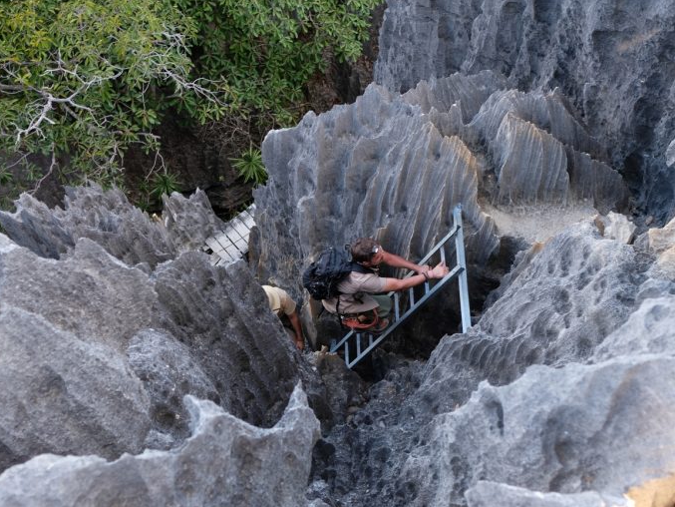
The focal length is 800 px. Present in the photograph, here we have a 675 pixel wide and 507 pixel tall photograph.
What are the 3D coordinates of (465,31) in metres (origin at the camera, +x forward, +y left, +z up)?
(9.01, -1.41, 2.46)

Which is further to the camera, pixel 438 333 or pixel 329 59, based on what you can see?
pixel 329 59

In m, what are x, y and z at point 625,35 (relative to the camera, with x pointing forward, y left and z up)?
(6.66, -2.33, 1.77)

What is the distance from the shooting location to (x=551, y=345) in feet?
13.5

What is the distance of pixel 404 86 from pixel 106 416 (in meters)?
6.80

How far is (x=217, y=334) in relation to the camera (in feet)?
16.4

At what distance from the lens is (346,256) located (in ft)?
19.6

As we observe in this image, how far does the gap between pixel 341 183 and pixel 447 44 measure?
126 inches

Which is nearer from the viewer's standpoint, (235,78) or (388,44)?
(388,44)

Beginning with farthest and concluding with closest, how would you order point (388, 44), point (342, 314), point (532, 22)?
point (388, 44) → point (532, 22) → point (342, 314)

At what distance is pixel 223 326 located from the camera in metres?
5.06

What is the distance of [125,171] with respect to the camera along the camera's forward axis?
12.5 meters

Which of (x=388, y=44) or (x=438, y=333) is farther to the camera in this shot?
(x=388, y=44)

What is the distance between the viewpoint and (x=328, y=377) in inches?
231

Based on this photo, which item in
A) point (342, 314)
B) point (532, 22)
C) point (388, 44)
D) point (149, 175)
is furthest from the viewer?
point (149, 175)

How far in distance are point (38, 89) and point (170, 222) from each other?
2.60 m

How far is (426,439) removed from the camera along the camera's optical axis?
14.4 ft

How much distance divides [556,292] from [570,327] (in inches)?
15.7

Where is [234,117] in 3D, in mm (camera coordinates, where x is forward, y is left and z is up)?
(12393, 1590, 2105)

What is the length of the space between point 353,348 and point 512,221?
1689 mm

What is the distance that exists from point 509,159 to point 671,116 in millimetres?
1316

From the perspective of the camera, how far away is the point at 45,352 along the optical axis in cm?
340

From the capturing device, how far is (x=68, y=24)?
31.8 ft
